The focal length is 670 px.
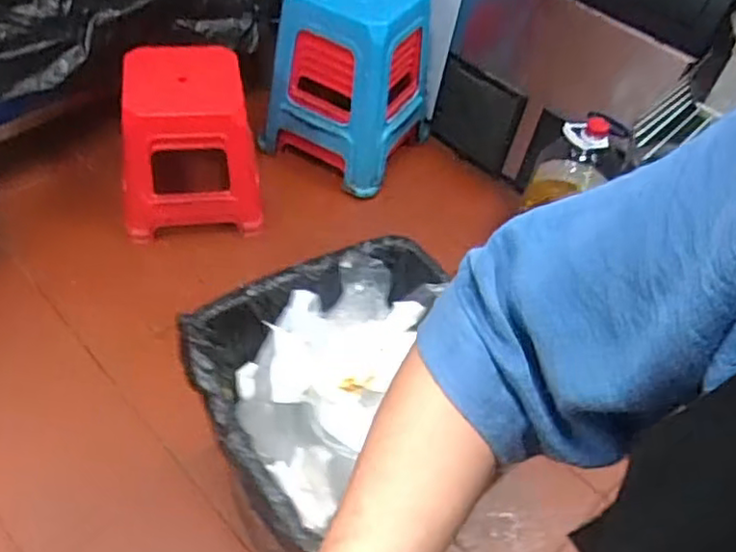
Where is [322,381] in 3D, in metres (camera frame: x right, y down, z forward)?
(-0.057, 0.132, 0.834)

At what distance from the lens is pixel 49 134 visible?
160.6cm

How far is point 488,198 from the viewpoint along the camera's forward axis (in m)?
1.84

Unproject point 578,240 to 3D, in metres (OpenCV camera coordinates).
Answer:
(0.098, -0.017, 0.310)

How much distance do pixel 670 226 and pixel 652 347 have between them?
0.158 ft

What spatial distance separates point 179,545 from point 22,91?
103.2cm

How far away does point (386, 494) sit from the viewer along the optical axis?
29.9 cm

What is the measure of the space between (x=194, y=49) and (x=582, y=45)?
3.072ft

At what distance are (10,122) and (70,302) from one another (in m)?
0.44

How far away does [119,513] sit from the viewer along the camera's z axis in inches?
49.15

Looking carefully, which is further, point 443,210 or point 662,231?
point 443,210

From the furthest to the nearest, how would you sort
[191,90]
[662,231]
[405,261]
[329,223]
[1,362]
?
[329,223] → [191,90] → [1,362] → [405,261] → [662,231]

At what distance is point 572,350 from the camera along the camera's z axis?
300mm

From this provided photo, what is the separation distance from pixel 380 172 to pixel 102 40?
744 mm

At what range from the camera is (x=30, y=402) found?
4.298 ft

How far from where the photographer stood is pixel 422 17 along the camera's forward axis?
62.73 inches

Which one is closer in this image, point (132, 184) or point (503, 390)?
point (503, 390)

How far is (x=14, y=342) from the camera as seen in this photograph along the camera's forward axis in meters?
1.39

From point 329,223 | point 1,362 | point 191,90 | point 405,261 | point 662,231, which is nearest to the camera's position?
point 662,231

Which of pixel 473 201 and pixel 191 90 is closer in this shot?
pixel 191 90

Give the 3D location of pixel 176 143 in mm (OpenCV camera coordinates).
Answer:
(-420, -292, 1466)

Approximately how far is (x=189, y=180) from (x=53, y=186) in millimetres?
385

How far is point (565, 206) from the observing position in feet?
1.10
